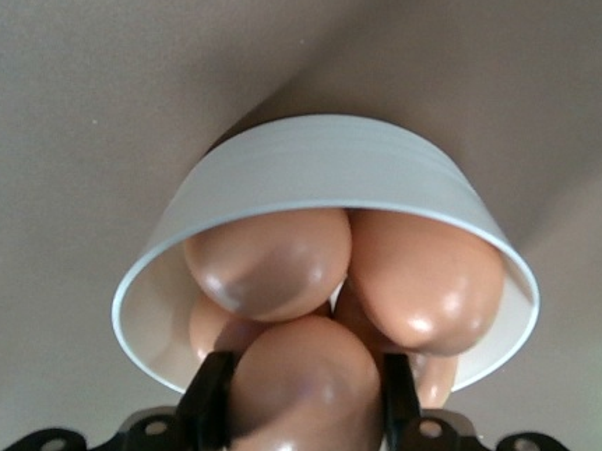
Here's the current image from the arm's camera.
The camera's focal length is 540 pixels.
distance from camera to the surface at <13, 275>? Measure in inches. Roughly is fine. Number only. 9
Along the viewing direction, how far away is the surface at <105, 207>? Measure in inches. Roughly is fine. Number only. 7
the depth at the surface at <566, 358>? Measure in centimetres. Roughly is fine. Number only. 28
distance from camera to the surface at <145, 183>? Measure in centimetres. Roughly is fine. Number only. 18
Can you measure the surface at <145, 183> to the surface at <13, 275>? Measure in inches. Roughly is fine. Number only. 3
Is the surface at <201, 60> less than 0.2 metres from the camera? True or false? True
